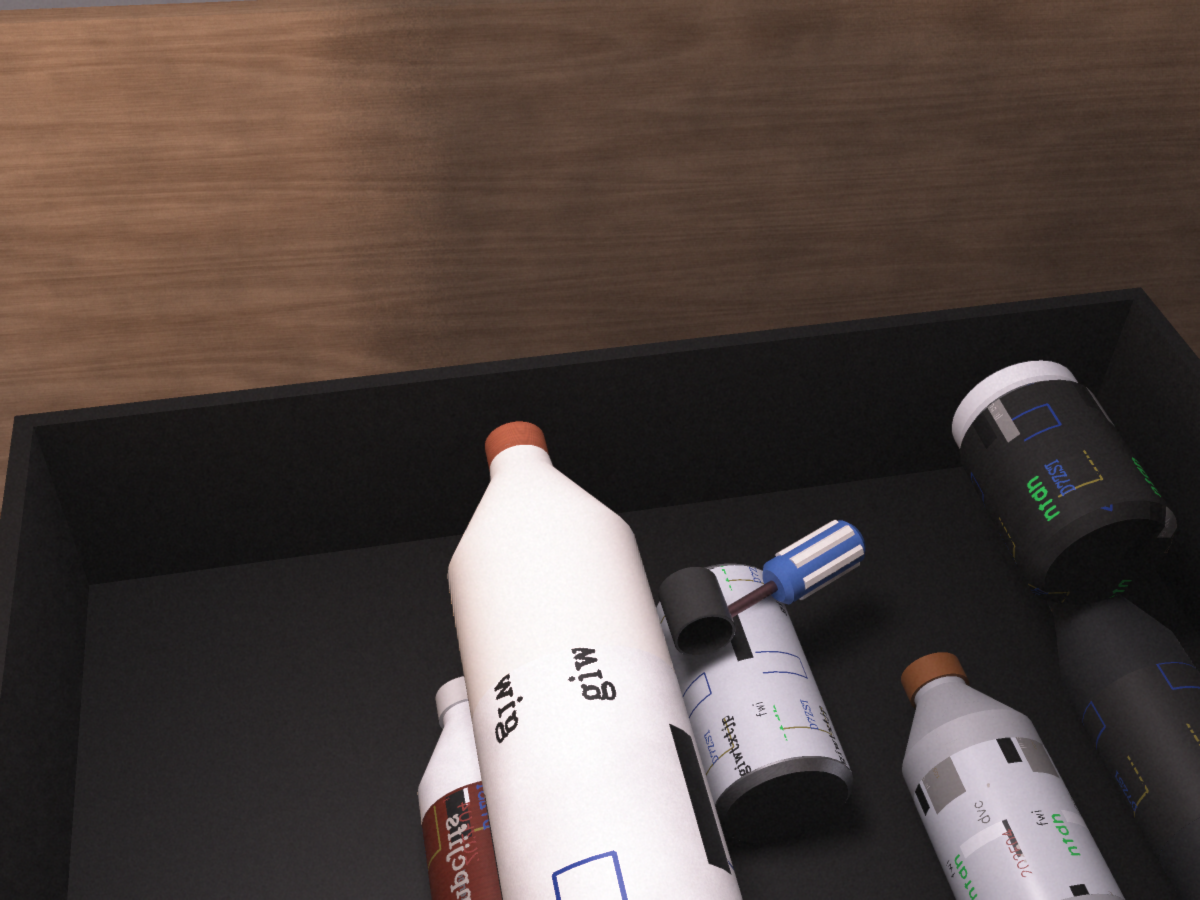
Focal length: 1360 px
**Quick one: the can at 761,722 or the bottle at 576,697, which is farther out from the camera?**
My answer is the can.

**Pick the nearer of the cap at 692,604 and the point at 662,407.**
The cap at 692,604 sits closer.

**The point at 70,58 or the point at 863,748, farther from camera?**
The more distant is the point at 70,58.

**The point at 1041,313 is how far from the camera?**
Its depth is about 74.6cm.

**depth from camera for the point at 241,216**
The depth is 104.3cm.

